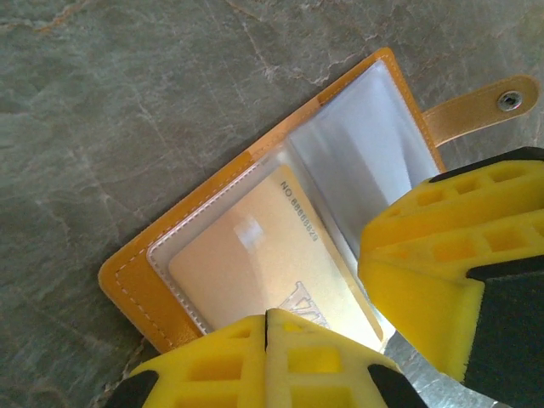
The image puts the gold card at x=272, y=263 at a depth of 11 centimeters.
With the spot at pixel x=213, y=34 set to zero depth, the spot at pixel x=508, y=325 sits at -3 centimeters.
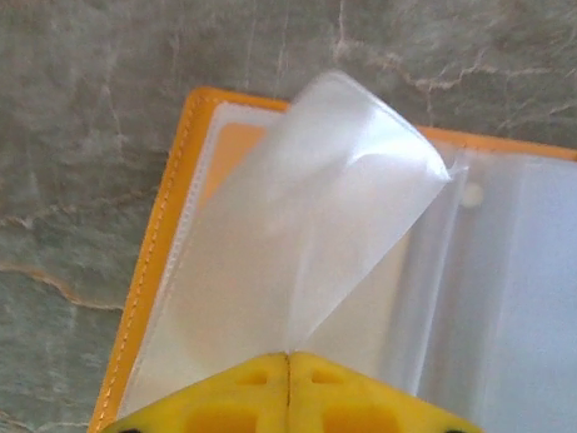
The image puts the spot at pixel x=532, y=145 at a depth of 12 centimeters.
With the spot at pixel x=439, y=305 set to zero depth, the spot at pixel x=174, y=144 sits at 3 centimeters.
